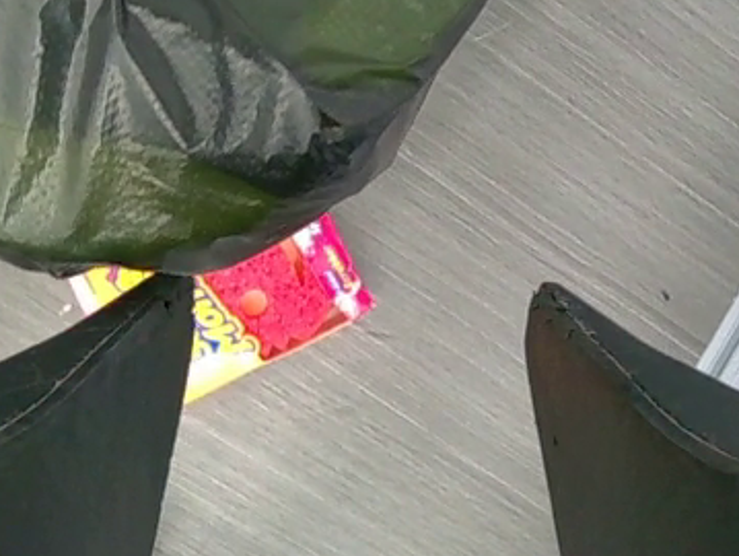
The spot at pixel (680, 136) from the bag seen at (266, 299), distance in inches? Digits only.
11.7
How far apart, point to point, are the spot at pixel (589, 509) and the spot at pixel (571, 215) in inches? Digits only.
16.9
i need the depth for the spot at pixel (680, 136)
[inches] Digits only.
20.9
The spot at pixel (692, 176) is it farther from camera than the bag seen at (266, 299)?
Yes.
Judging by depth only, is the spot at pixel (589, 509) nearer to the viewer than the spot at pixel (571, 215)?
Yes.
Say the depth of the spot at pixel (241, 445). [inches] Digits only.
19.4
